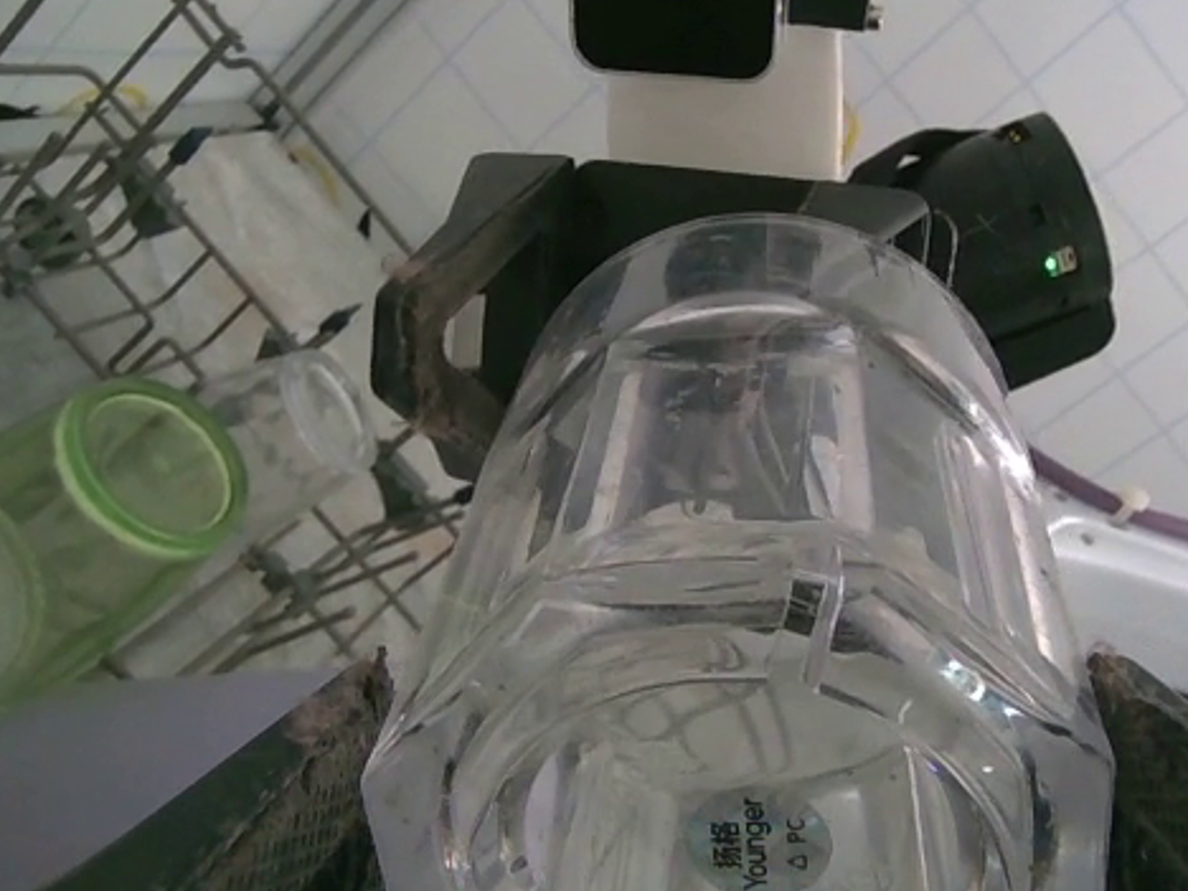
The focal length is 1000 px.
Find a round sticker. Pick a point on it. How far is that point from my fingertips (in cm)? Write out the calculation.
Where the fingertips would meet: pixel (737, 715), depth ≈ 9.6 cm
Round sticker: pixel (757, 844), depth ≈ 8.4 cm
Forward = object depth - fingertip depth = 8.4 - 9.6 = -1.2 cm
Right of the fingertips ≈ 0.2 cm
Down from the fingertips ≈ 0.7 cm
Straight-line distance = sqrt(forward^2 + right^2 + down^2) = sqrt((-1.2)^2 + 0.2^2 + 0.7^2) = 1.4 cm
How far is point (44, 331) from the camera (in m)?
0.462
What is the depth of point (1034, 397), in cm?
77.9
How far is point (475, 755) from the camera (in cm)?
7.9
